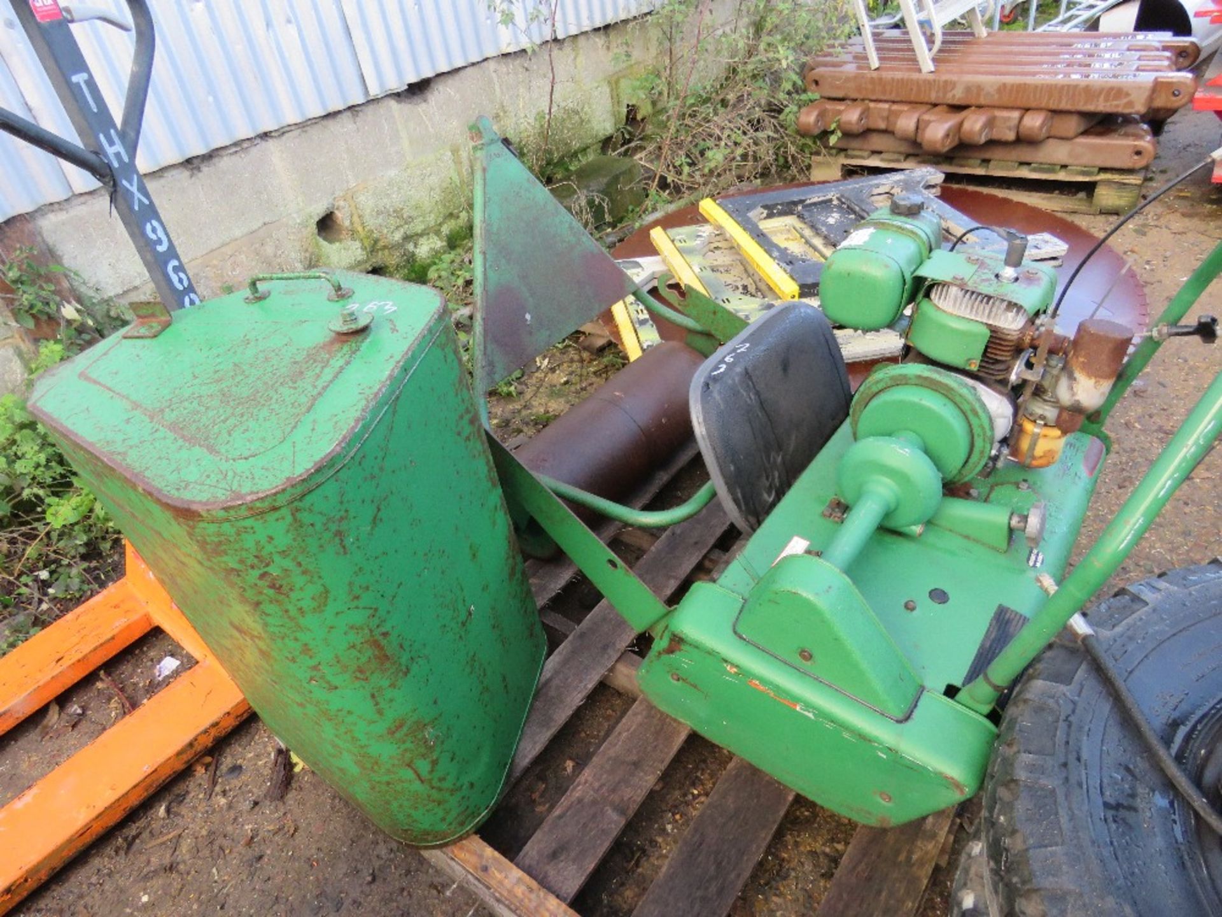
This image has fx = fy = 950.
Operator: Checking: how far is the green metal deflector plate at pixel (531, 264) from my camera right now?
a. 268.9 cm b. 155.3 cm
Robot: b
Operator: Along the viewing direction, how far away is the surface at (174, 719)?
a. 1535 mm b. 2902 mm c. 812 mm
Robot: a
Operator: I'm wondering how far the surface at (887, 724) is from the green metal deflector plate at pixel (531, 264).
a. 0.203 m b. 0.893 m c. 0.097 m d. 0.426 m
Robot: b
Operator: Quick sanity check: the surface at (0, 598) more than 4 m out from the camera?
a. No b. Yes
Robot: a
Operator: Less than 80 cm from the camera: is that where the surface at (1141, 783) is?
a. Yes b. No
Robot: b
